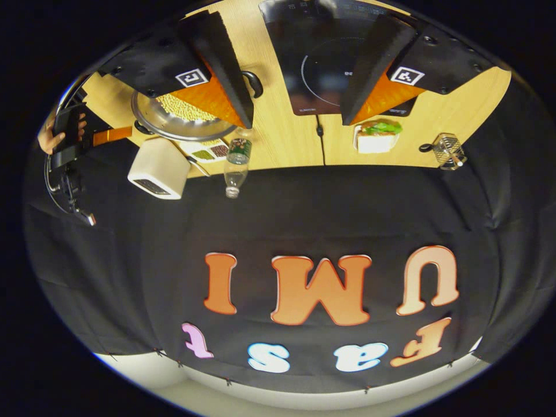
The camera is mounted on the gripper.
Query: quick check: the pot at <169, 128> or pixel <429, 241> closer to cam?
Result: the pot at <169, 128>
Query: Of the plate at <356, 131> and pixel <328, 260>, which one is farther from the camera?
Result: pixel <328, 260>
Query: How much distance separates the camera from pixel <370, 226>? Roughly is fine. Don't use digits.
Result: six hundred thirty-eight millimetres
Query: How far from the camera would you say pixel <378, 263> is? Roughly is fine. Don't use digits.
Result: five hundred eighty-three millimetres
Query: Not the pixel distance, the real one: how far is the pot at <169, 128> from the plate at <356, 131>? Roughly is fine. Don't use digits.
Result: five hundred fourteen millimetres
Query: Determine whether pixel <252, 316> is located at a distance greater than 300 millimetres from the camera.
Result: yes
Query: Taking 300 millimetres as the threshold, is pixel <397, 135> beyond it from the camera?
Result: yes
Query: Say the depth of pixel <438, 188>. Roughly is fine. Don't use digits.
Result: six hundred twenty millimetres
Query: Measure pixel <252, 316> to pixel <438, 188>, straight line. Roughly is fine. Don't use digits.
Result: one thousand thirty-two millimetres
